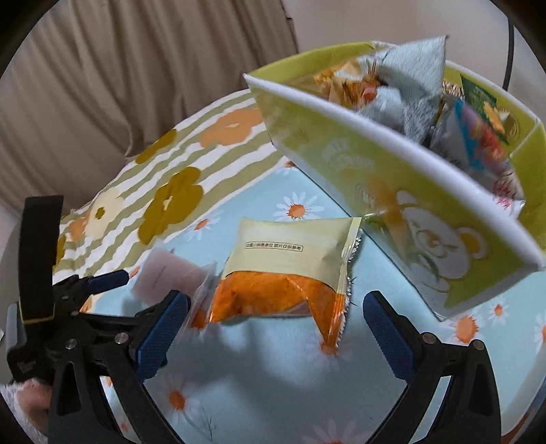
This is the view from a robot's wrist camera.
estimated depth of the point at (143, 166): 83.0 centimeters
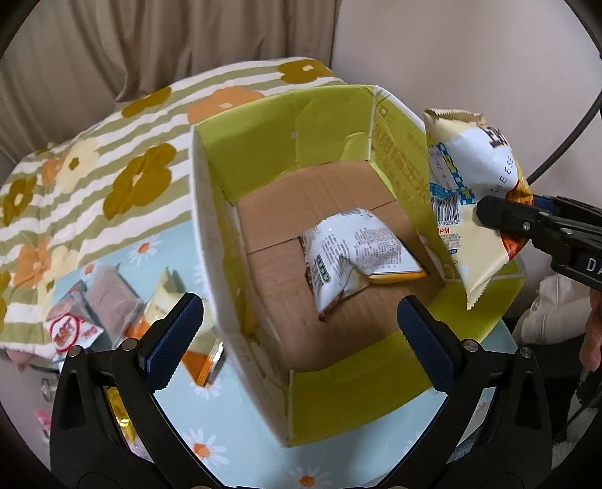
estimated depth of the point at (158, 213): 51.7 centimeters
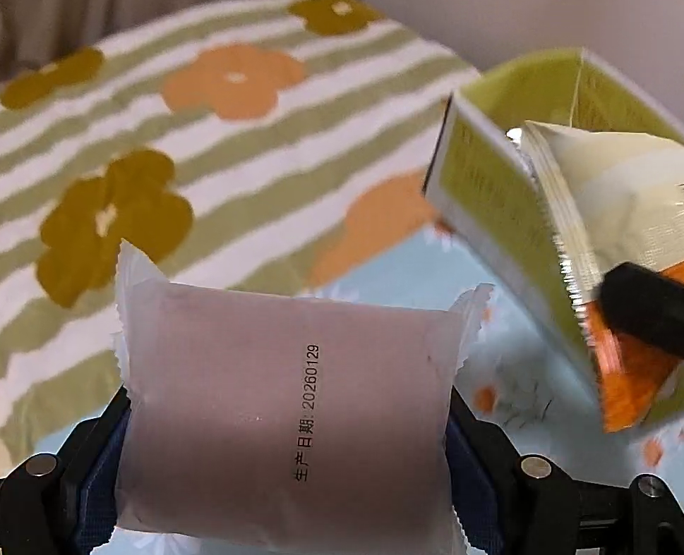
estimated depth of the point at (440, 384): 9.3 centimeters
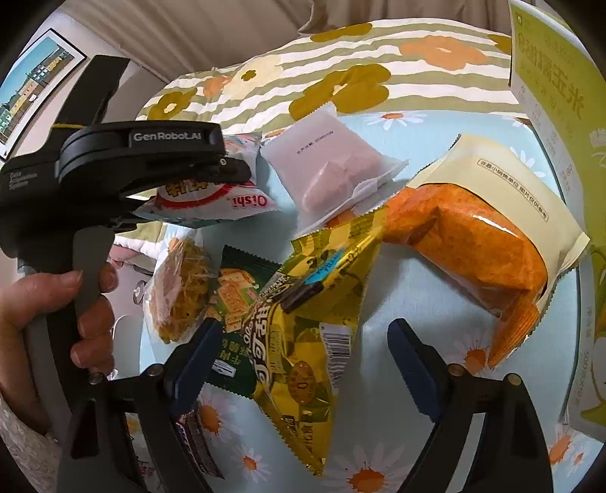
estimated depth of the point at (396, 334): 9.9 centimeters
